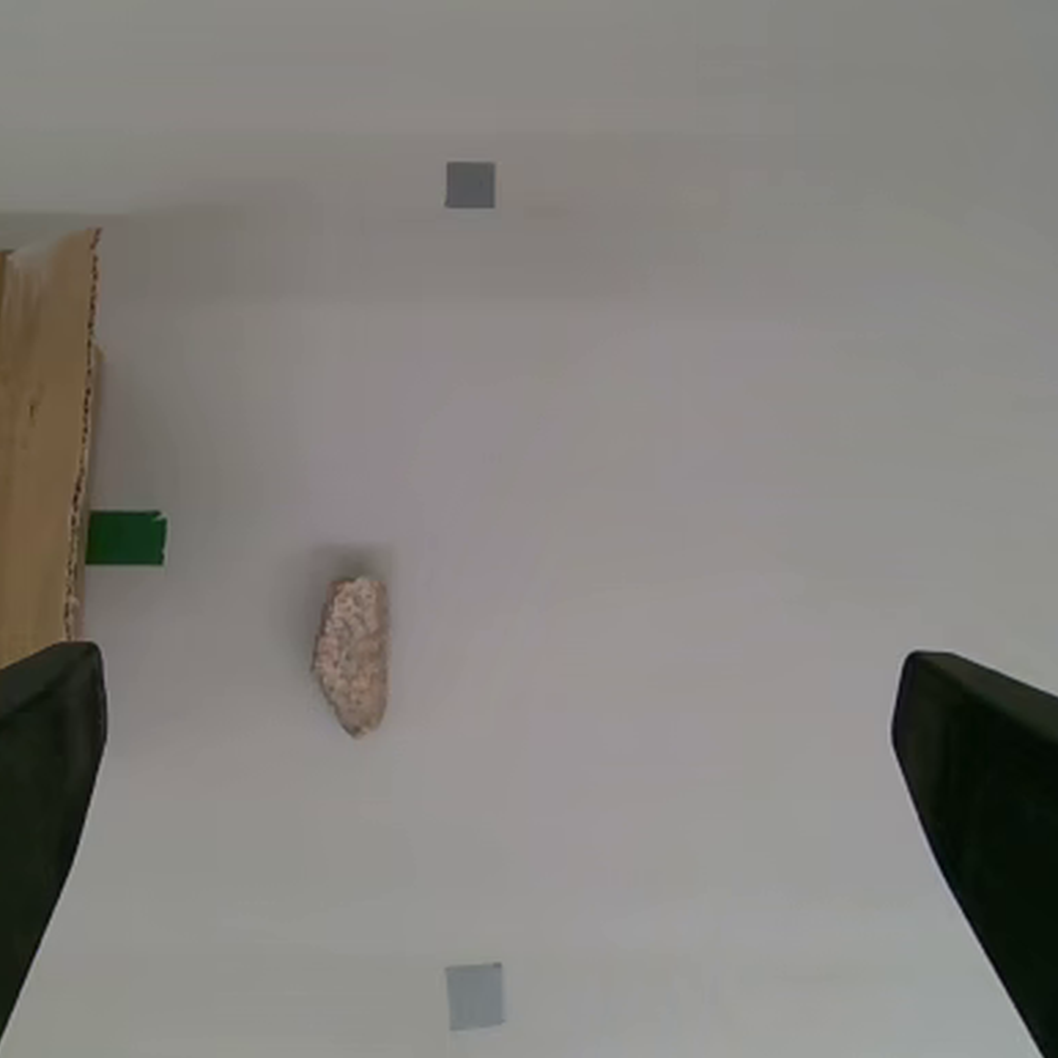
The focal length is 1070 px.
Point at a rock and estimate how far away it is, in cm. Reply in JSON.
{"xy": [352, 631], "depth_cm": 46.7}
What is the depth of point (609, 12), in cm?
55.6
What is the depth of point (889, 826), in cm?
46.3
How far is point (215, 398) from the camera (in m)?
0.511
